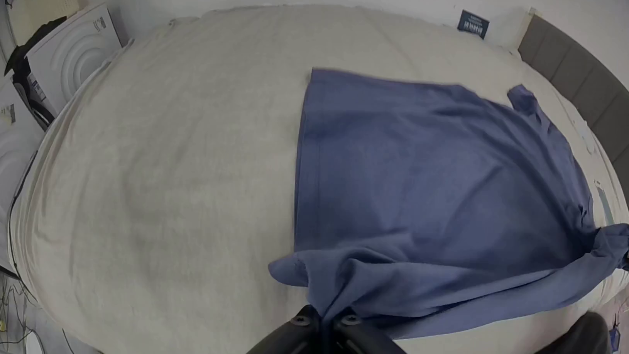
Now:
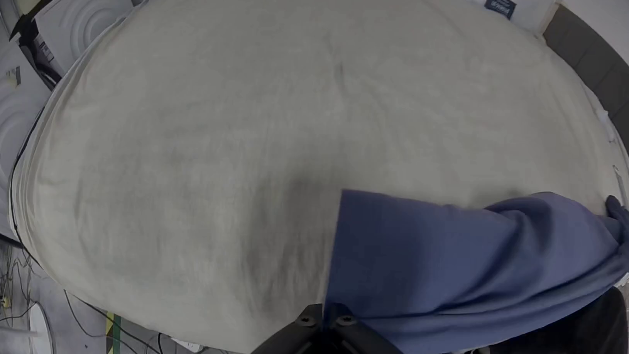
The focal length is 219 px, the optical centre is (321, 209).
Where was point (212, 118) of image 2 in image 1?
[168, 204]
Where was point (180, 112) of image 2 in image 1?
[145, 194]
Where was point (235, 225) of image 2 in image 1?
[186, 300]
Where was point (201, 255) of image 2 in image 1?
[164, 320]
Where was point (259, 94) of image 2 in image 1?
[204, 180]
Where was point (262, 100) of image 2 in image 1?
[206, 187]
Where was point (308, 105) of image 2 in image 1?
[242, 192]
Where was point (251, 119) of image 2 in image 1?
[196, 206]
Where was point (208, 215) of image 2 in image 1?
[167, 290]
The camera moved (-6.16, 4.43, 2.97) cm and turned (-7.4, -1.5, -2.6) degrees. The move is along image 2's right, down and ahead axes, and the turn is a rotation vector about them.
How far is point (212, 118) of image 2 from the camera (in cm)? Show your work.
Same point in image 1: (168, 204)
Lens distortion: too large to triangulate
Estimated depth ≈ 17.6 cm
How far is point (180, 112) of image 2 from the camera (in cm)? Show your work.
Same point in image 1: (145, 194)
Lens distortion: too large to triangulate
Estimated depth ≈ 18.0 cm
